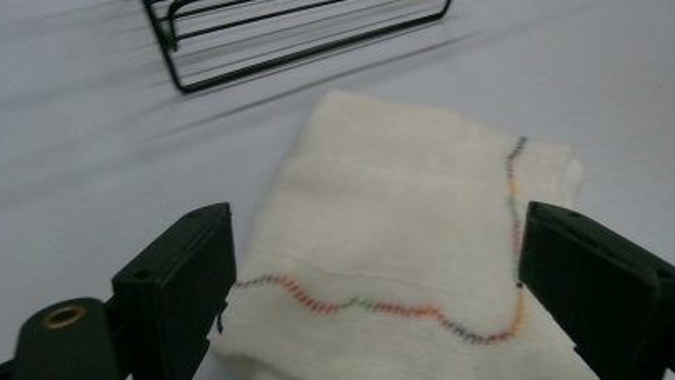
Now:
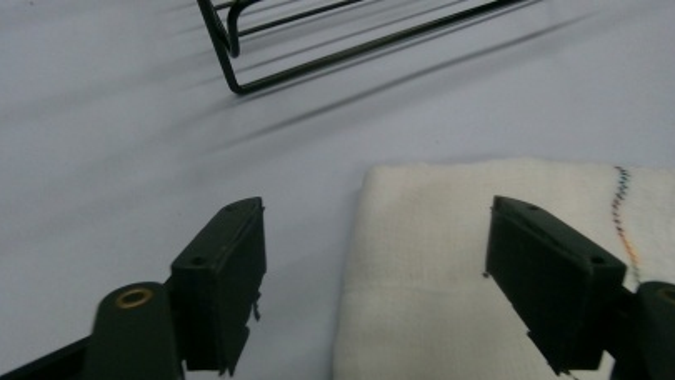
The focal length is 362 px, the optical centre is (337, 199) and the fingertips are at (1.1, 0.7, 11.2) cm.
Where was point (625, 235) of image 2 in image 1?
[515, 181]
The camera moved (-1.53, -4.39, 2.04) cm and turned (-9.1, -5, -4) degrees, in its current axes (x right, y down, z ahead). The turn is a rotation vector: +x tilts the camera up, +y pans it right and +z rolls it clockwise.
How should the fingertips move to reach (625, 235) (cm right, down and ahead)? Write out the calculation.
In image 1: (515, 181)
Lens distortion: small
Corrected for the turn = (515, 181) rotated by (9.1, 5, 4) degrees = (563, 135)
Shift in y = 135 - 235 = -100 px
Pixels from centre = 135 - 199 = -64 px
Depth = (focal length × move down - pixels from centre × move ahead) / shift = (362 × (-4.39) - (-64) × 2.04) / (-100) = (-1589.18 - (-130.56)) / (-100) = -1458.62 / (-100) = 14.6 cm
Right of the camera ≈ 11.8 cm
Down from the camera ≈ 1.5 cm
Offset = (right, down, depth) - fingertips = (11.8, 1.5, 14.6) - (1.1, 0.7, 11.2) = (10.7, 0.8, 3.4) cm
Between the fingers? no
